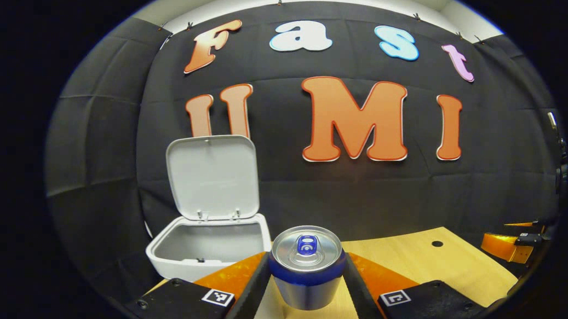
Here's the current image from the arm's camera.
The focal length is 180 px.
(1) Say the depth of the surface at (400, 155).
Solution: 53.8 cm.
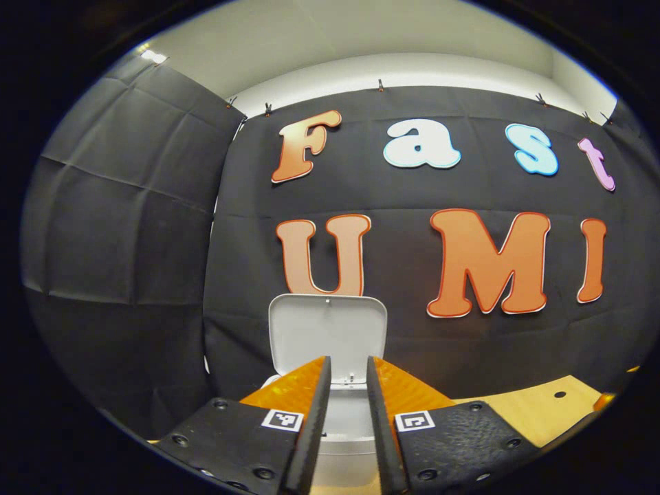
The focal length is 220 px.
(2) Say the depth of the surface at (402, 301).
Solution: 57.0 cm.
